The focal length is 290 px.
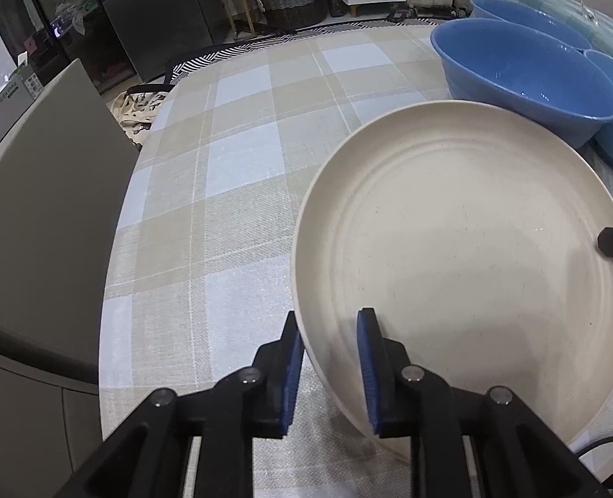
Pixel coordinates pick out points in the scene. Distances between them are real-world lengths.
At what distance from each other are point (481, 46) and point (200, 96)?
1.128 ft

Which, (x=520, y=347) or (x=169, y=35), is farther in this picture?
(x=169, y=35)

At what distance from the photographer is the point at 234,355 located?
17.2cm

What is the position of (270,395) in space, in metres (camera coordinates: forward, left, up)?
(0.072, 0.010, -0.039)

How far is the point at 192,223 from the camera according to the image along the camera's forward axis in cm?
23.1

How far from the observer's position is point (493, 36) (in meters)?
0.183

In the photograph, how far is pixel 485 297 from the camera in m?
0.130

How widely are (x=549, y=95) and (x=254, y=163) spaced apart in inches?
11.65

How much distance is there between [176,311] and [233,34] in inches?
72.18

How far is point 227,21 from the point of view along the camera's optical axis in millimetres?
1355

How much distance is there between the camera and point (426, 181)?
15.6 centimetres

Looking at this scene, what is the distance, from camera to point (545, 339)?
111mm

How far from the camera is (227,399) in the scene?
66 millimetres

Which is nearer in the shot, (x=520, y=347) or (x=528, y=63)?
(x=520, y=347)

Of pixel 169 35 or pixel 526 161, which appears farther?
pixel 169 35

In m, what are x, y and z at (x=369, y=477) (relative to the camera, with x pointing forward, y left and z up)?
(0.122, -0.032, -0.127)

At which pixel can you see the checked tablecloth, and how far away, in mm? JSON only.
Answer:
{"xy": [239, 164], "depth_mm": 252}

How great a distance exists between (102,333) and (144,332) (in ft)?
0.175

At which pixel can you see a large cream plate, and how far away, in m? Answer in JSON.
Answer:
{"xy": [468, 260], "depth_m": 0.139}
